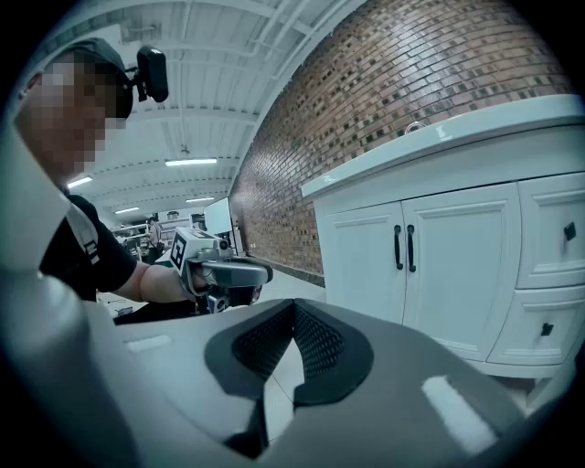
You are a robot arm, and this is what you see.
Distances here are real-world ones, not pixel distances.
How far is it from pixel (285, 115) over to pixel (352, 297)?

The distance from pixel (285, 115) to pixel (352, 297) is 181.3 centimetres.

camera distance: pixel (285, 115) less than pixel (326, 270)? Yes or no?

no

What's the distance from my viewpoint to pixel (390, 160)?

Pixel (390, 160) is at a depth of 27.0 centimetres.

How far do you reckon pixel (315, 154) is from pixel (326, 270)?

The straight-line distance between pixel (315, 154) and pixel (326, 270) is 95.5 centimetres.

between pixel (315, 154) and pixel (352, 297) which is further from camera

As for pixel (315, 154) and pixel (352, 297), the farther away is pixel (315, 154).

Distance from pixel (178, 175) to pixel (419, 212)?

A straight line from pixel (419, 212) to pixel (178, 175) would be 451.4 centimetres long.

Give the depth of pixel (178, 175) relative to the camera.

In camera coordinates, pixel (178, 175) has a depth of 290.3 centimetres.

